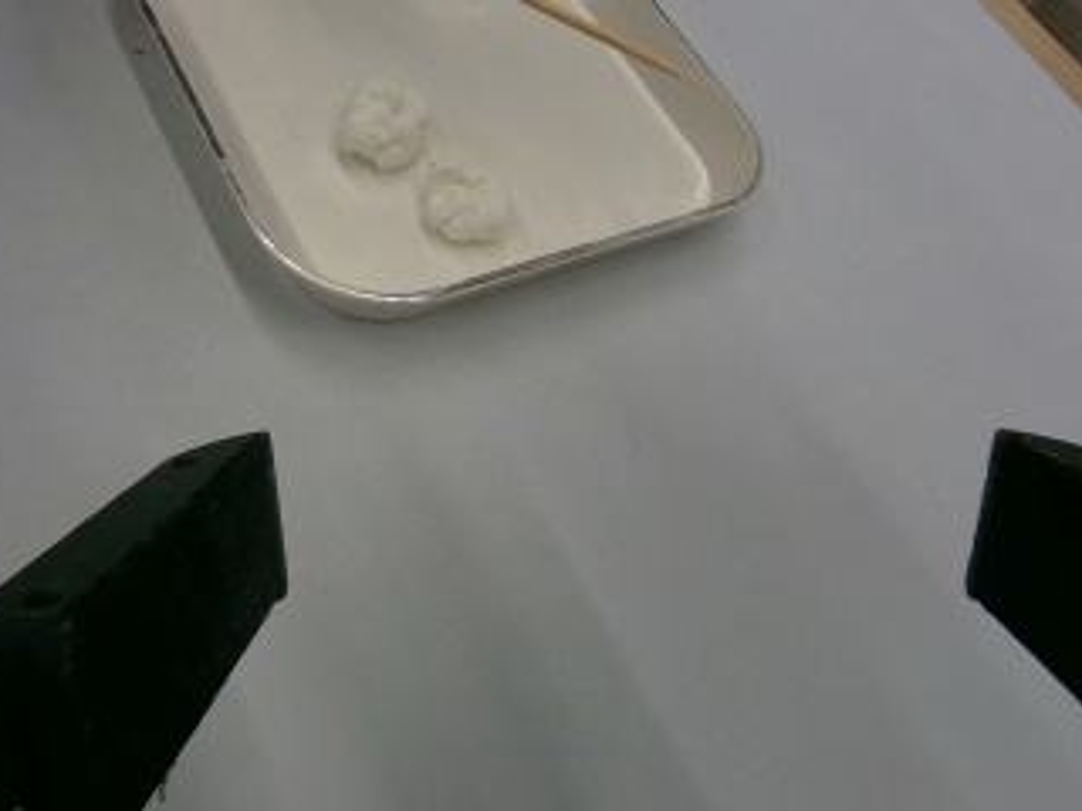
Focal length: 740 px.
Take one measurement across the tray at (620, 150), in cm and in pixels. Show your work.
Physical size: about 15.7 cm
Opposite edges: (180, 160), (759, 160)
Apparent size = 759 - 180 = 579 px
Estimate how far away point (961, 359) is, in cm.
23.2
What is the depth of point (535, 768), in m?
0.138
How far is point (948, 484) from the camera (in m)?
0.206
